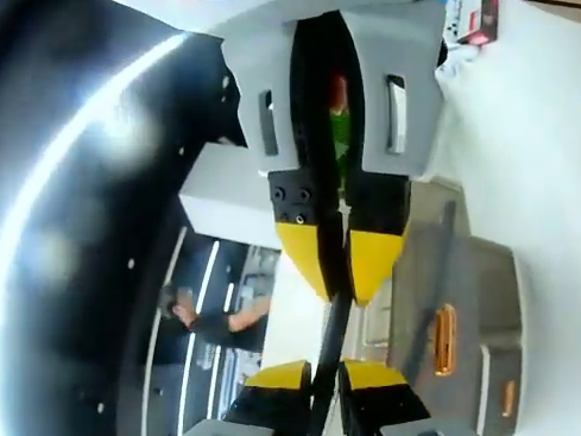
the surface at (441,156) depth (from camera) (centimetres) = 41.9
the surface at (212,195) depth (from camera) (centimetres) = 313.7
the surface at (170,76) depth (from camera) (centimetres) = 249.8
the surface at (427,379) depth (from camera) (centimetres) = 8.6
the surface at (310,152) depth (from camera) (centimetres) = 9.2
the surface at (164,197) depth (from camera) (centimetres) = 300.8
